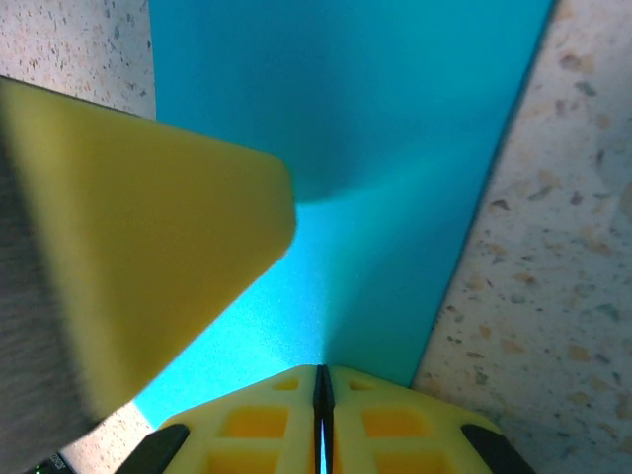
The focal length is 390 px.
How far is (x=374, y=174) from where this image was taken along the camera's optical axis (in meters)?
0.07

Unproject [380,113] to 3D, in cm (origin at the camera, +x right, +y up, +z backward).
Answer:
(1.1, 2.2, -6.6)

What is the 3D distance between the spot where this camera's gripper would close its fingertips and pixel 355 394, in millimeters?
22

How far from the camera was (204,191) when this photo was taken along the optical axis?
0.05 m

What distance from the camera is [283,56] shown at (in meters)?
0.08

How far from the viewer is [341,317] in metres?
0.08

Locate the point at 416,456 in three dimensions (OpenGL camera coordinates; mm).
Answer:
(14, -32, -56)

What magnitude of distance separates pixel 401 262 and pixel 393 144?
0.02 metres

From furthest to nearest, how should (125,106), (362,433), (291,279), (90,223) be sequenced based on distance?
(125,106)
(291,279)
(362,433)
(90,223)

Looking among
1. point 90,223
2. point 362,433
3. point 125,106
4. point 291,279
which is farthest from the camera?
point 125,106

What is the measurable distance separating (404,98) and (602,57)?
0.086 feet

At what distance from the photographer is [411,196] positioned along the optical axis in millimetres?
67

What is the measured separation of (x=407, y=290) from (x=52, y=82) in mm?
169

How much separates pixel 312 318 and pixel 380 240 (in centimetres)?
2.8

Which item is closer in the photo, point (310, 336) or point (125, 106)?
point (310, 336)

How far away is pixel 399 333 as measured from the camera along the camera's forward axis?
0.248 ft

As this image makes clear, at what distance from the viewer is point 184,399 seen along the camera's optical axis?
14.8cm

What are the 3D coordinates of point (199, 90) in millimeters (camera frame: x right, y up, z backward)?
(-30, 38, -97)

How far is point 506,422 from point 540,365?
14 mm

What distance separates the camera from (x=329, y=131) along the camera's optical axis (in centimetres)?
7.4

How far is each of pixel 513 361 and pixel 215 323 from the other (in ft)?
0.28

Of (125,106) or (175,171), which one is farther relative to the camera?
(125,106)

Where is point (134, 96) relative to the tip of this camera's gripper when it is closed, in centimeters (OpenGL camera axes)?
(-5.8, 7.9, -2.6)

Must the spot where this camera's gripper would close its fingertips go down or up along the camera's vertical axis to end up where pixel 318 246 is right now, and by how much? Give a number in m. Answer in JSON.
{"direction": "up", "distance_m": 0.033}

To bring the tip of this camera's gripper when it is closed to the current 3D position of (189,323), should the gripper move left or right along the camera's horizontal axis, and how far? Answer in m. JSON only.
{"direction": "left", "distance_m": 0.017}

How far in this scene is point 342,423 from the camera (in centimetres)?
6.3

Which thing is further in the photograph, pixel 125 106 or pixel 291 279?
pixel 125 106
